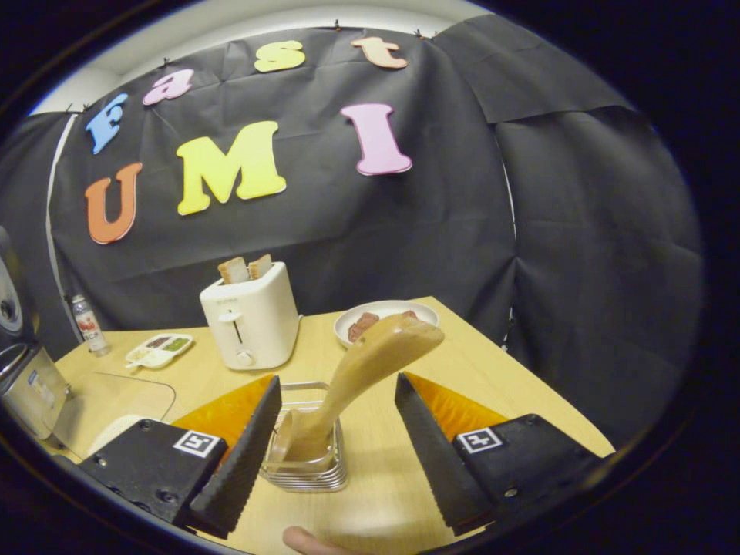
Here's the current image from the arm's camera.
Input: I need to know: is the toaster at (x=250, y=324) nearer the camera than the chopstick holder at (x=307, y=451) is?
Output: no
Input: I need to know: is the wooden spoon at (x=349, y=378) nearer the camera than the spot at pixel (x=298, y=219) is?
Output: yes
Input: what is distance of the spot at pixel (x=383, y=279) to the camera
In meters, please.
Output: approximately 0.713 m
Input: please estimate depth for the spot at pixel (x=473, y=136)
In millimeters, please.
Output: approximately 677 mm
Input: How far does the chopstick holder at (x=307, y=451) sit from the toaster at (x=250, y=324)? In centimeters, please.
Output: approximately 25.8 cm
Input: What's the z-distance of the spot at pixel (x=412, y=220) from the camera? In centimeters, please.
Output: approximately 69.6 cm
